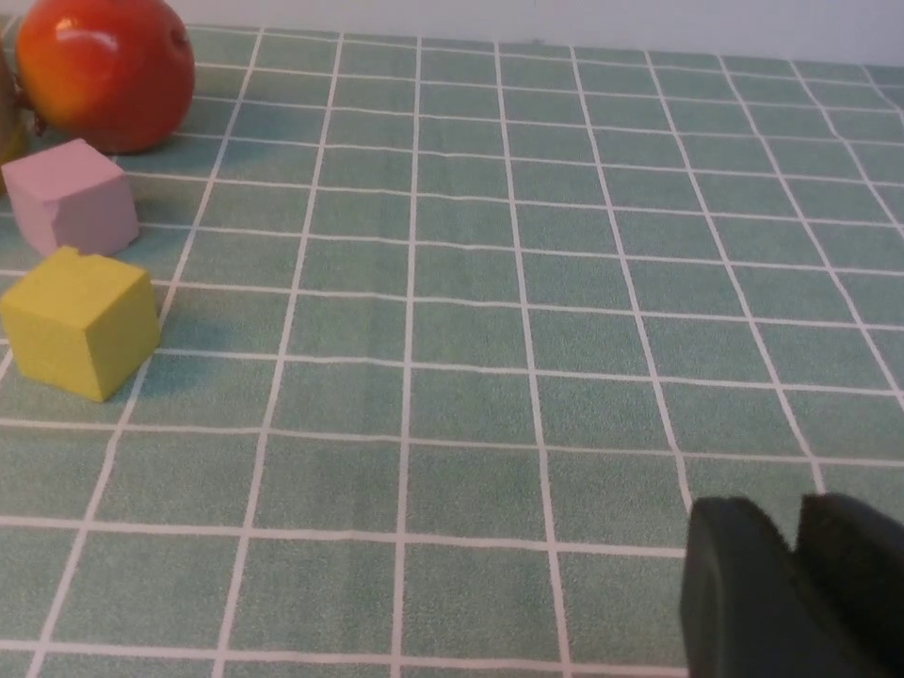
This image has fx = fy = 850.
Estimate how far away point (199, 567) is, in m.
0.255
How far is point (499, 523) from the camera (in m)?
0.274
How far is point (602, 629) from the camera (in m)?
0.249
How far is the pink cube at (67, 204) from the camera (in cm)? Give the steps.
Actual size ≈ 5.0 cm
Opposite edges: (17, 222), (129, 184)
Size in the image = √((129 - 17)² + (222 - 184)²) = 118 px
Depth = focal length × actual size / size in the image = 850 × 5.0 / 118 = 36.0 cm
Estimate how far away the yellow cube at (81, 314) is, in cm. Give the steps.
Actual size ≈ 4.8 cm
Opposite edges: (57, 386), (101, 256)
Size in the image = √((101 - 57)² + (386 - 256)²) = 137 px
Depth = focal length × actual size / size in the image = 850 × 4.8 / 137 = 29.8 cm
